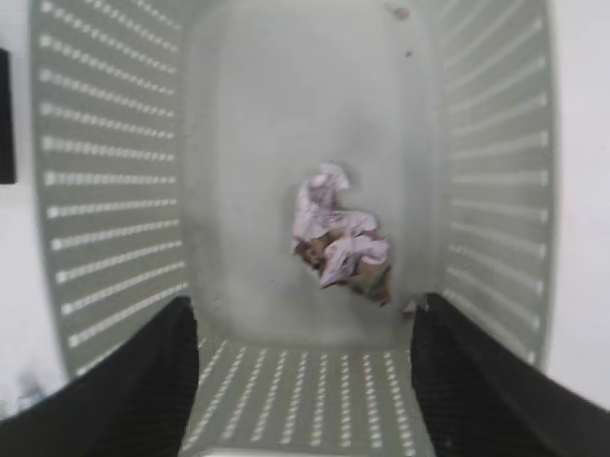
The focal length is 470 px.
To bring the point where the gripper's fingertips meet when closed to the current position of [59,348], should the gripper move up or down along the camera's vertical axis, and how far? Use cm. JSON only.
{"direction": "down", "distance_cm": 1.9}

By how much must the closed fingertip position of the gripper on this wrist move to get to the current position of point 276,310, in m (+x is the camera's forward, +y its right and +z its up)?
(0.115, -0.014, -0.025)

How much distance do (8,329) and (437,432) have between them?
0.247 meters

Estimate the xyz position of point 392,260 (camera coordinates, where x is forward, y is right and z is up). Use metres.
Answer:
(0.229, 0.042, -0.024)

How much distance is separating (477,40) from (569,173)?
3.23 inches

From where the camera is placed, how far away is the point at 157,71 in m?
0.215

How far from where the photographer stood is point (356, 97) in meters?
0.226

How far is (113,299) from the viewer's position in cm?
18.3

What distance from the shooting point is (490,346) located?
9.1 cm

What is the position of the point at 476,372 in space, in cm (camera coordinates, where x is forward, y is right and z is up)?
(8.2, 2.9, -2.8)

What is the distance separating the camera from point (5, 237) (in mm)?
253

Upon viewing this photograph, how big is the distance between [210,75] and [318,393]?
0.157 metres

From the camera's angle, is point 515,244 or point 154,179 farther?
point 154,179

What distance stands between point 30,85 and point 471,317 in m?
0.179

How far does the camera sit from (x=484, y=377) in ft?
0.261

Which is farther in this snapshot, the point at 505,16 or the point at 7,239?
the point at 7,239

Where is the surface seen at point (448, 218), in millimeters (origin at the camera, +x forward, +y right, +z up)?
(218, 66, -3)

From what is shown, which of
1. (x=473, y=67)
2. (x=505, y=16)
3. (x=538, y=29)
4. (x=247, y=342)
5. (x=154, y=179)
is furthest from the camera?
(x=247, y=342)

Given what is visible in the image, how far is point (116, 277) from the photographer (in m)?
0.187

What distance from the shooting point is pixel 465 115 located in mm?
202

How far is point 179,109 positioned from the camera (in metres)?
0.230

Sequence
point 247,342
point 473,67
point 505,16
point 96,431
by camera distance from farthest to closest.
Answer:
1. point 247,342
2. point 473,67
3. point 505,16
4. point 96,431

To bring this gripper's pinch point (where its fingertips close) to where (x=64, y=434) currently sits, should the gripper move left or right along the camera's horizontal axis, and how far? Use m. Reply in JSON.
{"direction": "left", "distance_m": 0.032}

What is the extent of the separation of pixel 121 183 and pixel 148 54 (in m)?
0.060

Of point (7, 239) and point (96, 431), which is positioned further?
point (7, 239)

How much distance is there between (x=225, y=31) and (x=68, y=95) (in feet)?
0.303

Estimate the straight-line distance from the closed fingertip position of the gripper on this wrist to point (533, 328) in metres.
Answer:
0.073
